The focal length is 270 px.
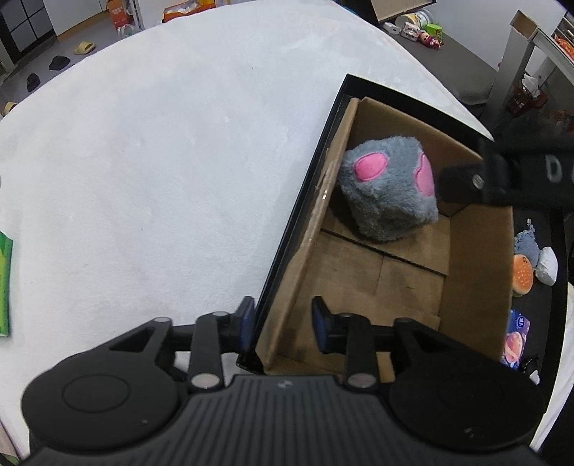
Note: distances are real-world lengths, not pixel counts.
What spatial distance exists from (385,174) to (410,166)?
0.071 feet

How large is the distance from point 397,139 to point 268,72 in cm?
24.2

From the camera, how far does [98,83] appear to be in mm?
315

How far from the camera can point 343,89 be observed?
11.02 inches

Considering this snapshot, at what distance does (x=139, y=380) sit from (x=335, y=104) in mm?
298

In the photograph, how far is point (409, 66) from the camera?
0.354 meters

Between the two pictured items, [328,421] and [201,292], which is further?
[201,292]

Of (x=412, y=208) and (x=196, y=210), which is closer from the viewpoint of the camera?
(x=412, y=208)

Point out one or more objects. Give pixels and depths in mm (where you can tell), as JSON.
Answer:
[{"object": "open cardboard box", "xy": [477, 265], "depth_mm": 180}, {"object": "white plush", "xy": [547, 265]}, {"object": "burger plush", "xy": [522, 274]}, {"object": "black tray", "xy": [305, 201]}]

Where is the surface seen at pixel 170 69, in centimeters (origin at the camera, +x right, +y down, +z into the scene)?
(-17.4, -26.2, 32.2)

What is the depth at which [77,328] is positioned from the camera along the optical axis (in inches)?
7.44

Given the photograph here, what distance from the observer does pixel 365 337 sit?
83 millimetres

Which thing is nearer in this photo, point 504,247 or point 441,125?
point 504,247

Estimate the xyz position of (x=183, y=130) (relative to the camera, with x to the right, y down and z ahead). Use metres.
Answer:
(-0.116, -0.126, 0.274)

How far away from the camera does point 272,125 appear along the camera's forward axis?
11.05 inches

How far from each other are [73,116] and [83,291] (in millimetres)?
292

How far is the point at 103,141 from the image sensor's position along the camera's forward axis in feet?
0.879

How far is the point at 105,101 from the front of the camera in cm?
29.7
